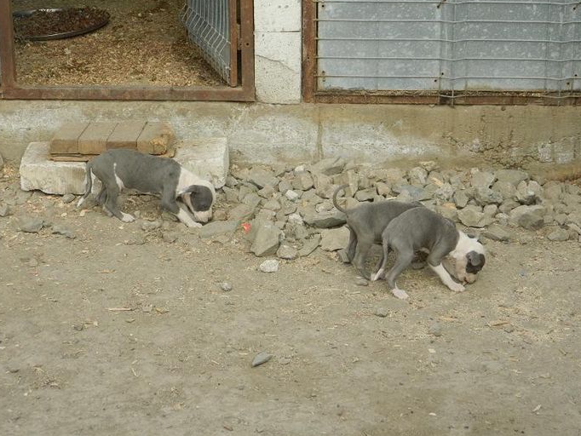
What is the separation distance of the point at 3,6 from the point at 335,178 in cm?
335

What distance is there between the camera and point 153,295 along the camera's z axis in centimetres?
701

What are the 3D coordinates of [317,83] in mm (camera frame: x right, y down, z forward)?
(243, -1215, 8992)

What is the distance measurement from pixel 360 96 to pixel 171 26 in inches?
114

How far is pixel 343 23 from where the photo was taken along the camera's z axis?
8.80 m

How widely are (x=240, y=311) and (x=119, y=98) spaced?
3.09 meters

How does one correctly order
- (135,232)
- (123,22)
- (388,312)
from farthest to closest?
(123,22)
(135,232)
(388,312)

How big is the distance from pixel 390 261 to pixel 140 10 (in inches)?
205

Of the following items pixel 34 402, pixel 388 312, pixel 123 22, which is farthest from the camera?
pixel 123 22

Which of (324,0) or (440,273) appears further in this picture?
(324,0)

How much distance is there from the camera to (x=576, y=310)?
6.85 m

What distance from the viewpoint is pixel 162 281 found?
23.7ft

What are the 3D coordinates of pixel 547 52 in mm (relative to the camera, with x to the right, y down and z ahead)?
(2288, -1476, 8843)

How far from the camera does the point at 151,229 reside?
320 inches

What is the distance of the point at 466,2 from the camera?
8702 millimetres

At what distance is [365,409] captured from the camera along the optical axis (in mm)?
5551

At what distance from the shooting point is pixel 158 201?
8758mm

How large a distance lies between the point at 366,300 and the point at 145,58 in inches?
167

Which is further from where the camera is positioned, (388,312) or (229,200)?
(229,200)

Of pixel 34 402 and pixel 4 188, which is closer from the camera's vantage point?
pixel 34 402

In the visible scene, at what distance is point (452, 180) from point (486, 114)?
26.9 inches

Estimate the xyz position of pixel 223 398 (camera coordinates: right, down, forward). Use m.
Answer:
(-0.38, 1.03, 5.64)

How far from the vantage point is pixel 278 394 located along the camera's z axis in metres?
5.71
